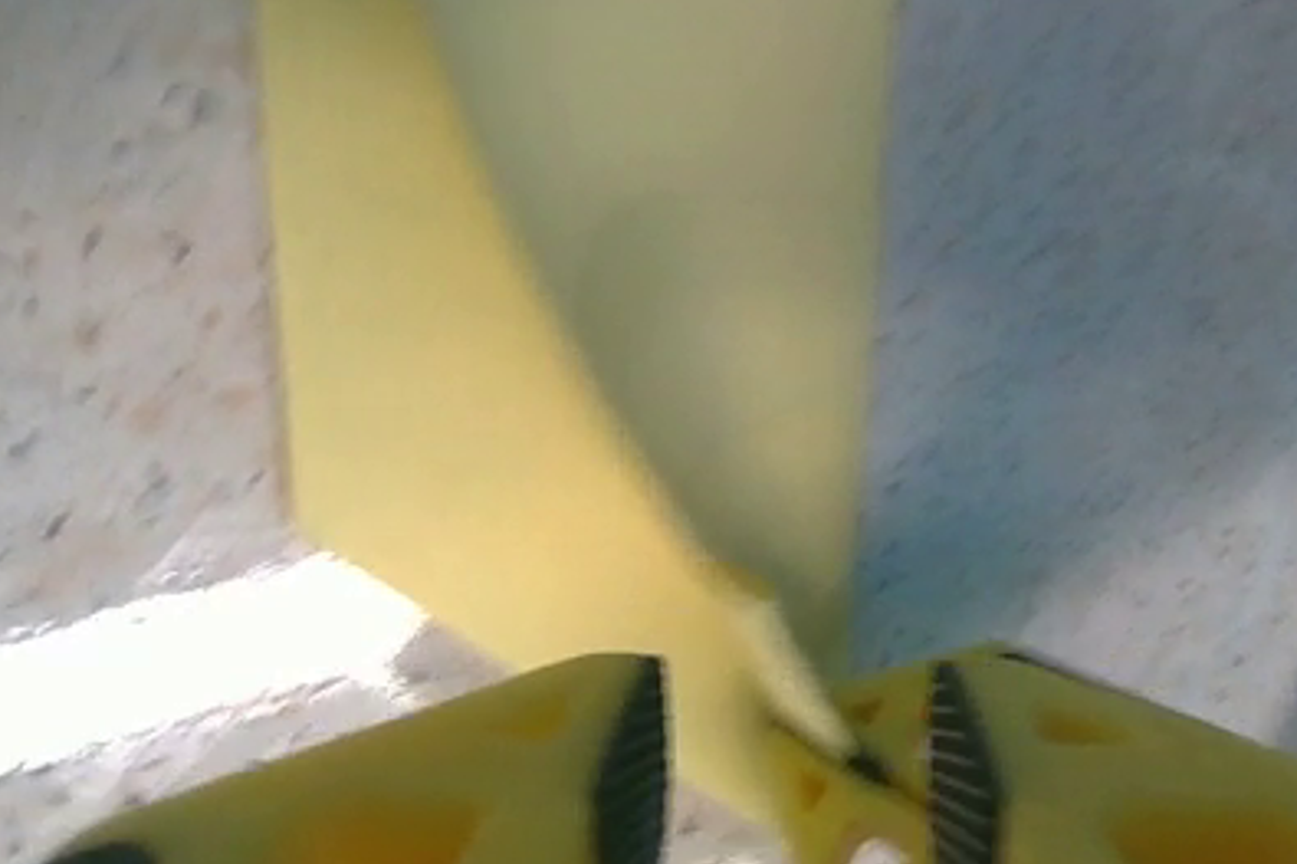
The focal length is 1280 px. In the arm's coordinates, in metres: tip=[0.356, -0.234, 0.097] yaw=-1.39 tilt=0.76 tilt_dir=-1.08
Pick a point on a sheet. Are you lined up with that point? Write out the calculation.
Sheet: at (586, 185)
Spot straight below the gripper: (338, 398)
Gap right in the image: about 0.036 m
Gap up in the image: about 0.022 m
Image right, in the arm's axes = (cos(yaw), sin(yaw)) = (cos(-1.39), sin(-1.39)) = (0.180, -0.984)
Image up, in the arm's axes = (-sin(yaw), cos(yaw)) = (0.984, 0.180)
Move = gap right * image right + gap up * image up = 0.036 * (0.180, -0.984) + 0.022 * (0.984, 0.180) = (0.028, -0.031) m
Goal = tip + move = (0.356, -0.234) + (0.028, -0.031) = (0.384, -0.265) m
Distance to move = sqrt(0.028^2 + (-0.031)^2) = 0.042 m
Lined up (within 0.02 m)? 0.042 >= 0.02, so no
